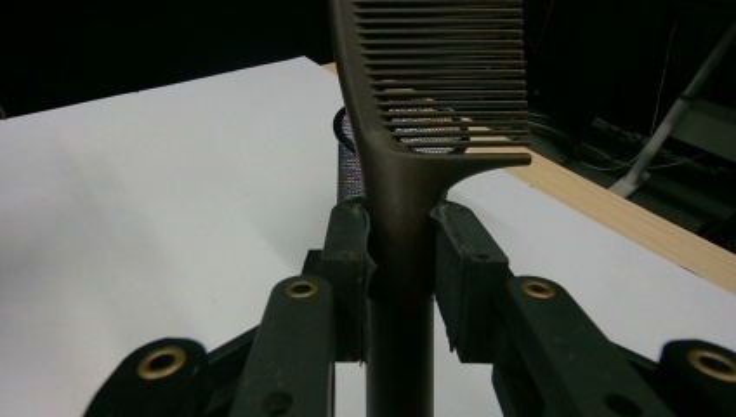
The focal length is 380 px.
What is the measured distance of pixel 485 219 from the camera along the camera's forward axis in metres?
0.330

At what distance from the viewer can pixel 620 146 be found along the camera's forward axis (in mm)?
1676

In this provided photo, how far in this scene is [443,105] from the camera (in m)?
0.083

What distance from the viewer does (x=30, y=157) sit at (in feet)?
1.150

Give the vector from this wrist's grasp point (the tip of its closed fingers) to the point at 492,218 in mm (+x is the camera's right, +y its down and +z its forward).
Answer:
(102, 0, 220)

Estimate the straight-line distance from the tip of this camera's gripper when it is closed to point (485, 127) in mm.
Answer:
43

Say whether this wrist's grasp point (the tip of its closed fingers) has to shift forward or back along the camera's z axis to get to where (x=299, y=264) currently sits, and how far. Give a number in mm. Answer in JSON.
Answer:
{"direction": "forward", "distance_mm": 167}

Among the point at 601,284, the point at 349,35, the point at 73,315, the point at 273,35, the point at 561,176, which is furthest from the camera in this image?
the point at 273,35

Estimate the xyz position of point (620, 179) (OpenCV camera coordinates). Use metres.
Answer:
(0.990, -0.115, 1.456)

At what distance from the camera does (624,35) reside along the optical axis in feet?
4.229

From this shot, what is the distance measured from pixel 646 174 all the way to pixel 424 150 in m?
1.771

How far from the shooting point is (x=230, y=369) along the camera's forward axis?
0.212 feet

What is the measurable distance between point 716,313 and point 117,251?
0.439 meters

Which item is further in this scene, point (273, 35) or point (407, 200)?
point (273, 35)

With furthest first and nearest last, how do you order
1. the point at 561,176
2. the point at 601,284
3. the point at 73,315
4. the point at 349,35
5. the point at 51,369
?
the point at 561,176 > the point at 601,284 > the point at 73,315 > the point at 51,369 > the point at 349,35

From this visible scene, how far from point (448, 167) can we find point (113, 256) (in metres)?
0.282

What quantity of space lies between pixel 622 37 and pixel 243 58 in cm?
127.5

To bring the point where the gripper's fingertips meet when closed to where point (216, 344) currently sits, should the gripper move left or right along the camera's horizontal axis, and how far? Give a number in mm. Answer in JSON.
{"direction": "left", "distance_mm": 100}

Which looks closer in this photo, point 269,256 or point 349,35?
point 349,35

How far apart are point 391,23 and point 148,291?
248mm

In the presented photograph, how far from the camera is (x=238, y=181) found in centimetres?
34.7

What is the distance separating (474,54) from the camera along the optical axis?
0.082 m

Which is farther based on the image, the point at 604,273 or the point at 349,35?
the point at 604,273

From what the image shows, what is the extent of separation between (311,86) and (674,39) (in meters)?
1.502

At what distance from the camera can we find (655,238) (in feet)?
1.172

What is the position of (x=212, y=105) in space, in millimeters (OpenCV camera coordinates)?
(-185, -125, 452)

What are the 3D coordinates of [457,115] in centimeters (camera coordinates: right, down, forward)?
(2.0, -2.1, 8.3)
